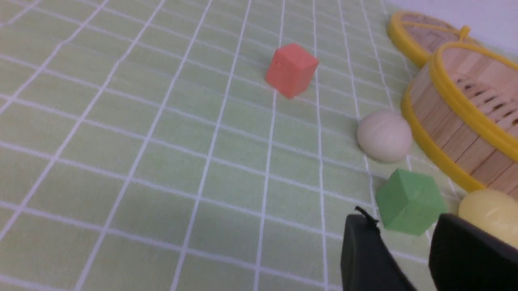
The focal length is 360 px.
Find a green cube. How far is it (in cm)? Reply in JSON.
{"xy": [409, 199], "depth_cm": 29.0}
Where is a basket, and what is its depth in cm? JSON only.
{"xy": [459, 102], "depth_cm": 36.7}
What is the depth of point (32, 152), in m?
0.25
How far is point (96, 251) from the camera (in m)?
0.22
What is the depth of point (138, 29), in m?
0.39
